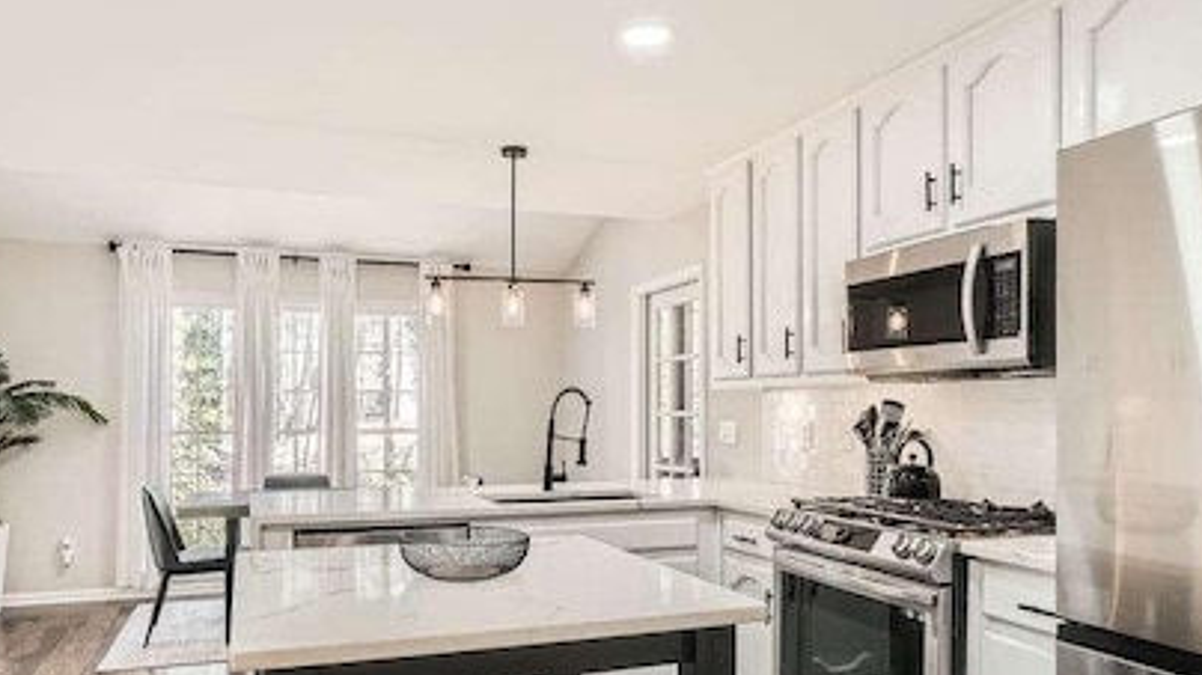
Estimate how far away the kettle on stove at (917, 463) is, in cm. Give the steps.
Edges: (915, 430), (915, 500)
Real size ≈ 24.7 cm
Apparent size = 500 − 430 = 70 px
Focal length ≈ 890 px
Depth = focal length × real size / apparent size = 890 × 24.7 / 70 = 314.0 cm
